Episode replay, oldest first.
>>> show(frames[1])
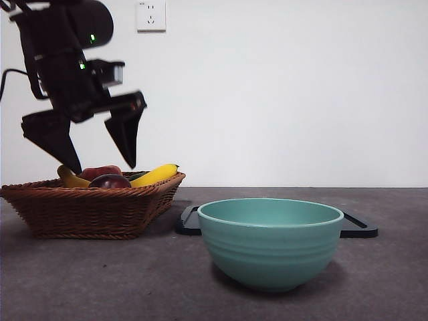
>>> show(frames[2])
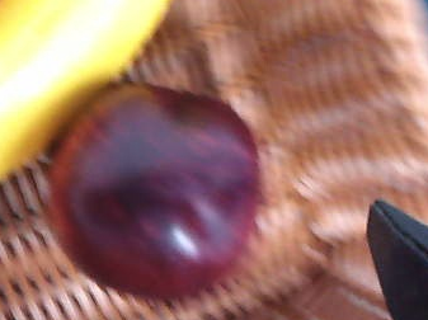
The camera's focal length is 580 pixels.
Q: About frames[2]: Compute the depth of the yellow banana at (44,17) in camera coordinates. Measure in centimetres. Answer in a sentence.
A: I'd say 15.5 cm.
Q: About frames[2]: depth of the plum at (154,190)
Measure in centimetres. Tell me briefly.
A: Roughly 13.7 cm from the viewpoint.
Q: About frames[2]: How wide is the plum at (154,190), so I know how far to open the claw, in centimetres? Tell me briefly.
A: roughly 5.5 cm
